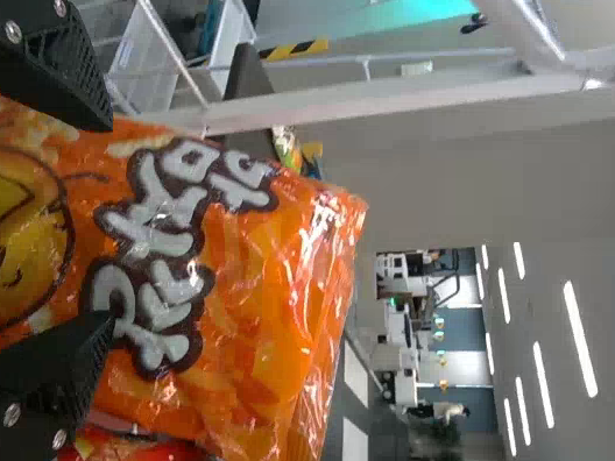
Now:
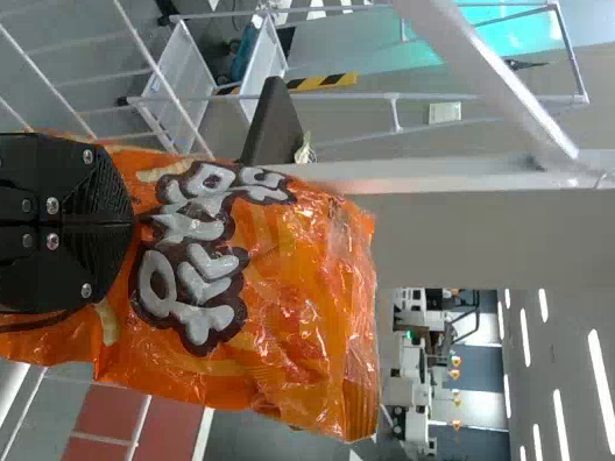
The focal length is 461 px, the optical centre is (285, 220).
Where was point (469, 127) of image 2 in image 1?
hidden
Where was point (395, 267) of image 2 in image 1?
[377, 232]
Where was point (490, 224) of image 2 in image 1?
[468, 181]
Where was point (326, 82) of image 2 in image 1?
[297, 49]
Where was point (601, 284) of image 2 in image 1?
[575, 234]
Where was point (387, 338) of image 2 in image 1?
[371, 306]
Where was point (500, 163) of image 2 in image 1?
[489, 71]
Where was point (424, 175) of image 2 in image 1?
[414, 90]
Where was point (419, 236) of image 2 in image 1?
[399, 199]
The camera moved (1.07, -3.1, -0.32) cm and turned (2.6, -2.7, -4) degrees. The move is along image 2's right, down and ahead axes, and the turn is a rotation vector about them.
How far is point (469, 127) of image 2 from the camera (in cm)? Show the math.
Match in image 1: hidden, so can't triangulate
Depth by eye ≈ 168.6 cm
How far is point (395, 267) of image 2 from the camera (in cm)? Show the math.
Match in image 1: (377, 232)
Lens distortion: small
Corrected for the turn = (377, 232) rotated by (-2.6, 2.7, 4) degrees = (398, 260)
Parallax in y = 260 − 267 = -7 px, too small to triangulate
Depth by eye ≈ 211.6 cm
